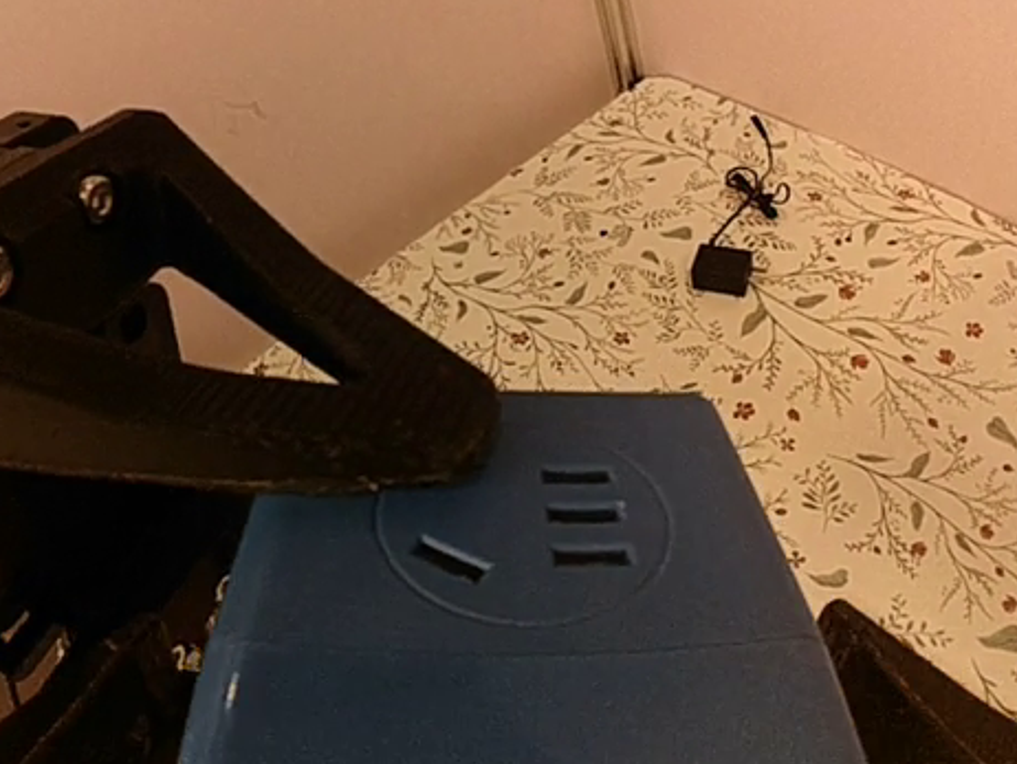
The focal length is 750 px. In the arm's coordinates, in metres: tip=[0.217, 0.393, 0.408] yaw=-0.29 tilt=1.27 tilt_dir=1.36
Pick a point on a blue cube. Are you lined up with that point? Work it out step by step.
Blue cube: pixel (544, 632)
Going straight down, the gripper lands at: (489, 660)
Error right in the picture ≈ 0.014 m
Error up in the picture ≈ -0.007 m (measured parallel to the ground, though from here the point appears above the landing spot)
Picture right, in the arm's axes = (cos(yaw), sin(yaw)) = (cos(-0.29), sin(-0.29)) = (0.958, -0.286)
Picture up, in the arm's axes = (-sin(yaw), cos(yaw)) = (0.286, 0.958)
Move = error right × picture right + error up × picture up = 0.014 × (0.958, -0.286) + (-0.007) × (0.286, 0.958) = (0.011, -0.011) m
New position = tip + move = (0.217, 0.393) + (0.011, -0.011) = (0.228, 0.382) m
Length of the move = √(0.011² + (-0.011)²) = 0.016 m
Lined up (within 0.02 m)? 0.016 < 0.02, so yes
